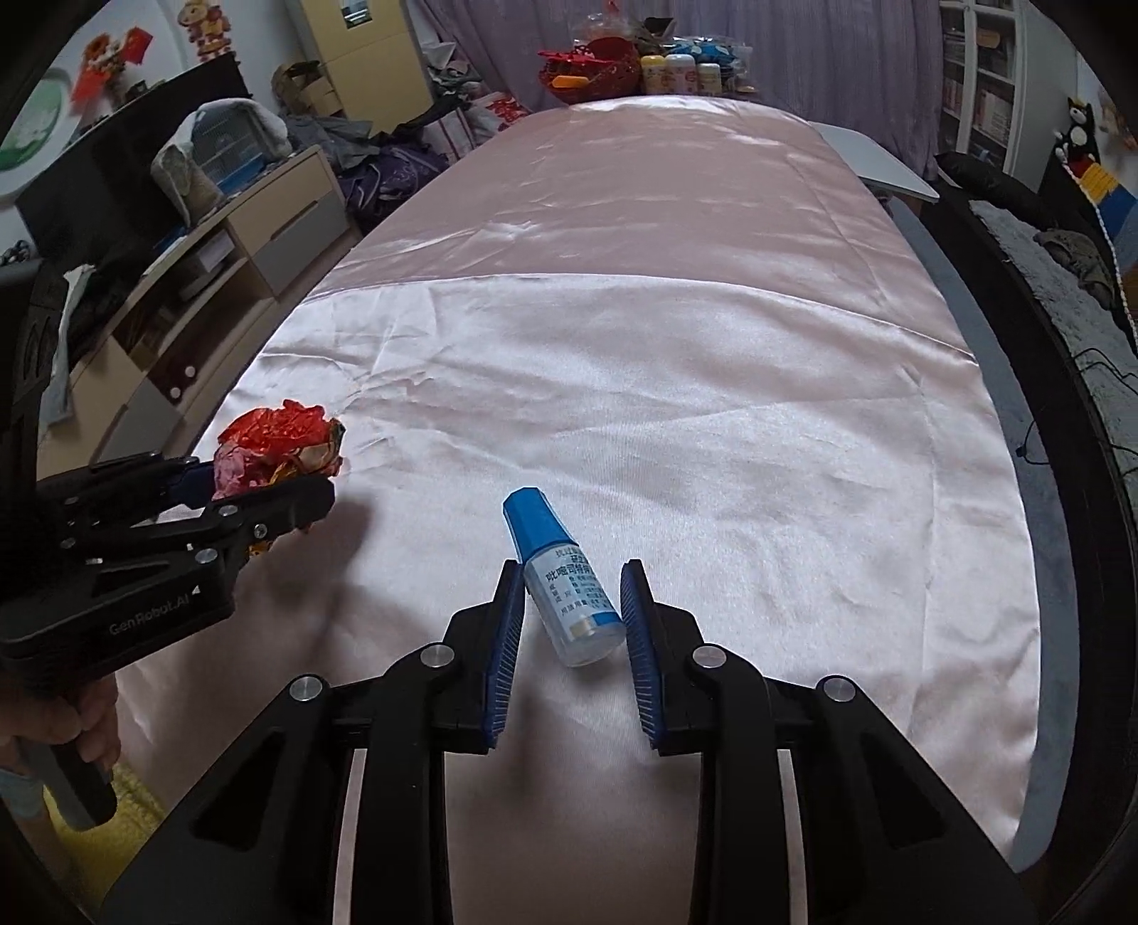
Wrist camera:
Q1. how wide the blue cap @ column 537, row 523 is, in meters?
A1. 0.015

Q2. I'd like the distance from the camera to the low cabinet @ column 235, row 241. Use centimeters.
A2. 94.7

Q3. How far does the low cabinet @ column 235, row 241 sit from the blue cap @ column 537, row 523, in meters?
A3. 1.514

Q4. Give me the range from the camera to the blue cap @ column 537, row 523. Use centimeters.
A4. 13.0

